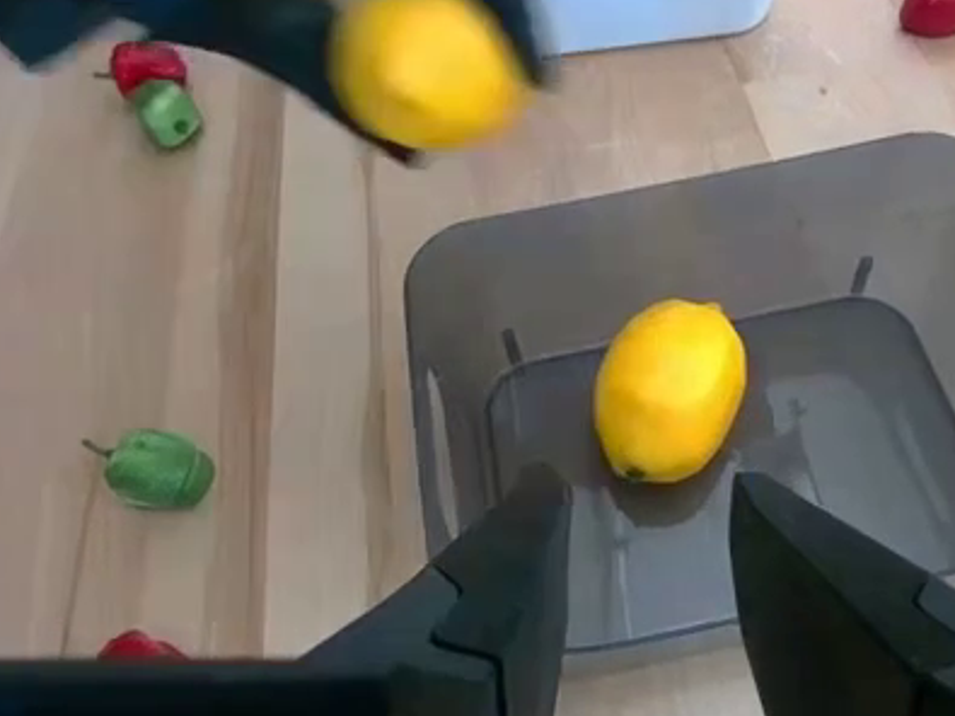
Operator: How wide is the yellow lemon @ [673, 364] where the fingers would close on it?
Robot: 5.0 cm.
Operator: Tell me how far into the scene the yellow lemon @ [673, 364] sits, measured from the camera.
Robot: 25.8 cm.
